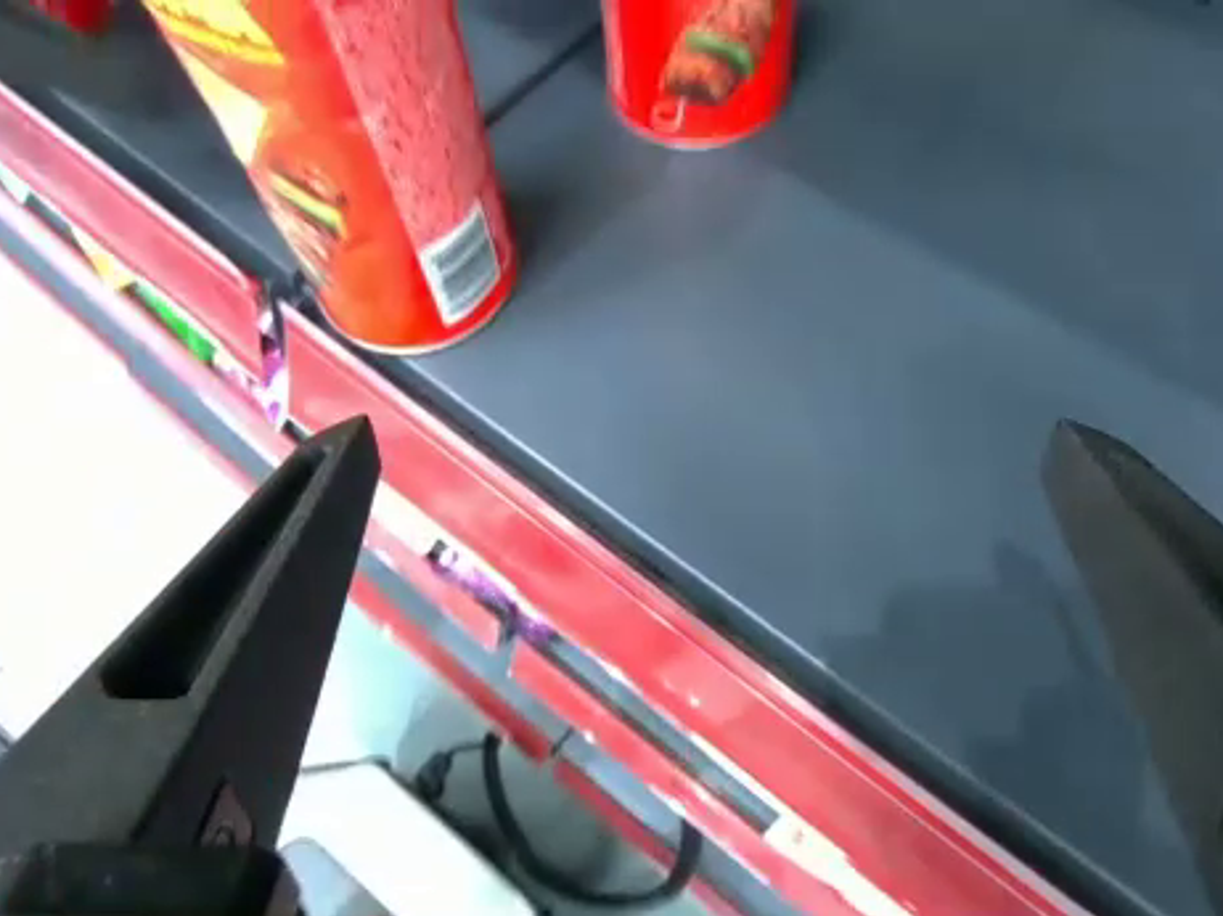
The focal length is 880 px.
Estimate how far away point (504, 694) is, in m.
1.047
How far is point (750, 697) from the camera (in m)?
0.231
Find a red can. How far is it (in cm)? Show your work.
Pixel: (700, 51)
Endpoints: (610, 74), (787, 74)
Size in pixels = 787 - 610 = 177 px
Real size: about 6.0 cm
Depth = focal length * real size / size in pixels = 880 * 6.0 / 177 = 29.8 cm
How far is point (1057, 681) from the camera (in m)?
0.222
